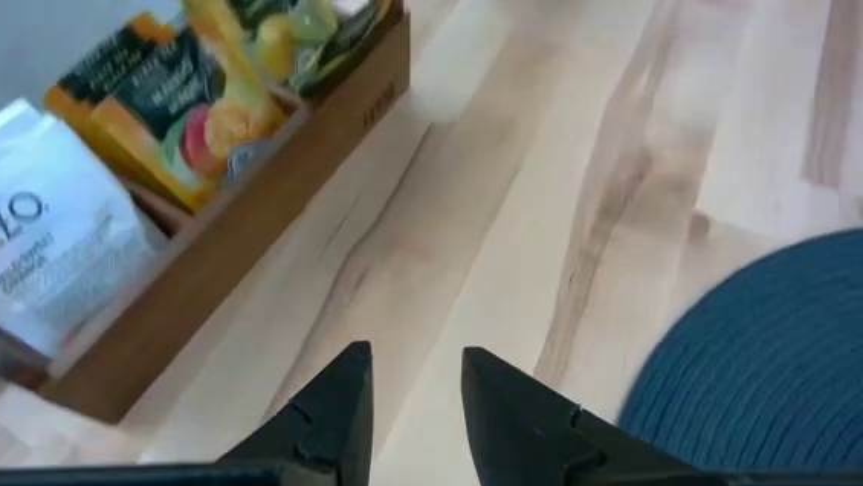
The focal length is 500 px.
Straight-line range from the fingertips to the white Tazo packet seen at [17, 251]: 0.157 metres.
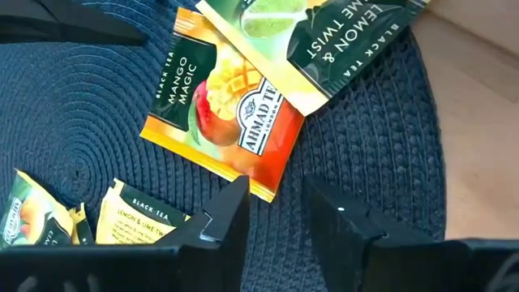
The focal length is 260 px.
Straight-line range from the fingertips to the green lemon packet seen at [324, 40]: 0.060 metres.
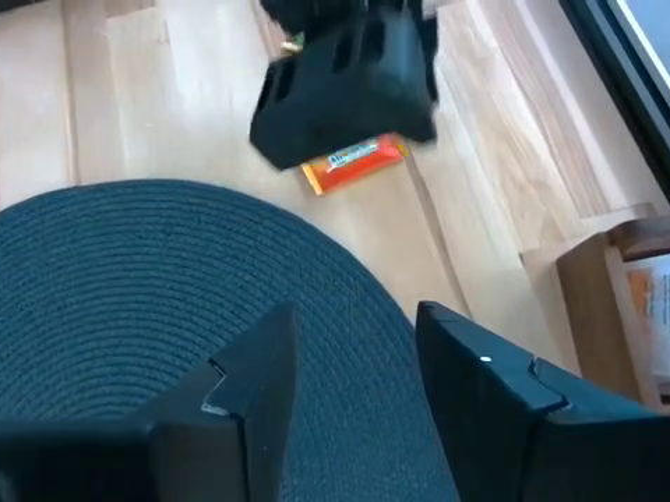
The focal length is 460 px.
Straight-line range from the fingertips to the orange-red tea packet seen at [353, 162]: 0.190 metres.
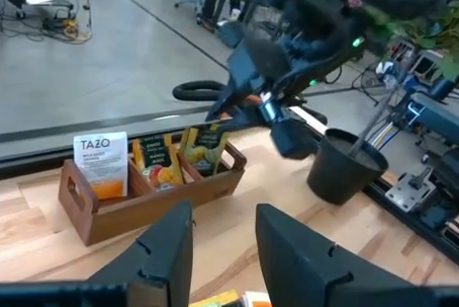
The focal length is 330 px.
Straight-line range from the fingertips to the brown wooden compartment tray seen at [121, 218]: 0.274 metres.
